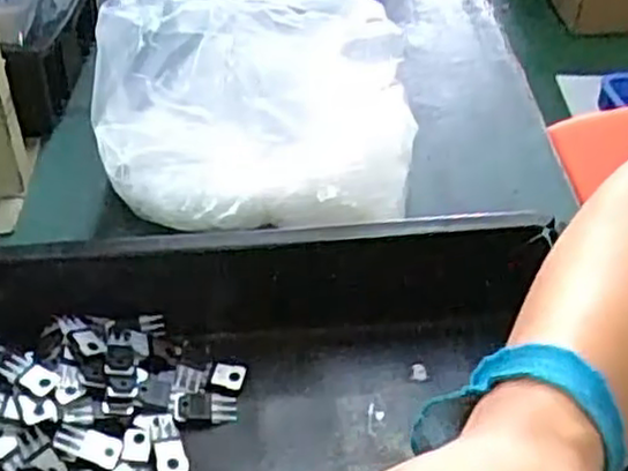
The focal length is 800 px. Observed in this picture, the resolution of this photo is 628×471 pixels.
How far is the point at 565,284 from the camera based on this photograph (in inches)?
13.78

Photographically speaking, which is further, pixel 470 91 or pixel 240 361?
pixel 470 91

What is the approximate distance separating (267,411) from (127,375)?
0.259 feet

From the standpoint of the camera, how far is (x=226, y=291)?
0.47 metres

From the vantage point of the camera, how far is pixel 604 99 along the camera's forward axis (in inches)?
71.45

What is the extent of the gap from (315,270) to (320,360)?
5.5 cm

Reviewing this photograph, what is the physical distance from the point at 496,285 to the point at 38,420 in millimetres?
266

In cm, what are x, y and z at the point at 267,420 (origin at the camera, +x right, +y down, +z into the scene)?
(-2.6, 10.0, 44.5)

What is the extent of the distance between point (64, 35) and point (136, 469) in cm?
38.8

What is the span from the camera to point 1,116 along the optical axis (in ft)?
1.81

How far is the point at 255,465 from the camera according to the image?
0.42 metres

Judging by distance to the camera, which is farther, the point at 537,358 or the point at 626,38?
the point at 626,38

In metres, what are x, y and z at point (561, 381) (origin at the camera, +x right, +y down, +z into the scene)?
(0.081, 0.047, 0.276)

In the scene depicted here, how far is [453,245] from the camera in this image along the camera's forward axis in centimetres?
46.6

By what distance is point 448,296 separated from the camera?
1.590 feet

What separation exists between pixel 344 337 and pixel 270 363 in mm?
48

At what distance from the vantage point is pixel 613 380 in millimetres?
323

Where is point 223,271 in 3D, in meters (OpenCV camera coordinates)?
(-0.052, 0.021, 0.463)

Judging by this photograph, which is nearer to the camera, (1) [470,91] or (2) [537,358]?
(2) [537,358]

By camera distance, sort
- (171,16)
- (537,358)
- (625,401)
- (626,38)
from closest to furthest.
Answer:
1. (537,358)
2. (625,401)
3. (171,16)
4. (626,38)

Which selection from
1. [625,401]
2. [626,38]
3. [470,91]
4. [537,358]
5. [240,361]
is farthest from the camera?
[626,38]

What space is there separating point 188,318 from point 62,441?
9.8 centimetres

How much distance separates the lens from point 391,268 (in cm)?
47.2
